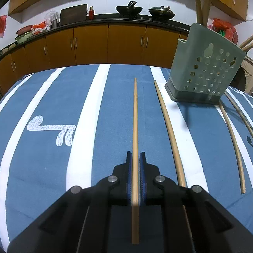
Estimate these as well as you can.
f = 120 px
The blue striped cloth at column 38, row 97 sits 0.197 m from the camera.
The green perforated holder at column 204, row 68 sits 0.146 m from the camera.
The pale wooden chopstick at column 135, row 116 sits 0.167 m from the camera.
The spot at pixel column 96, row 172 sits 0.118 m from the camera.
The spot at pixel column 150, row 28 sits 0.901 m from the camera.
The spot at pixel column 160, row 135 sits 0.153 m from the camera.
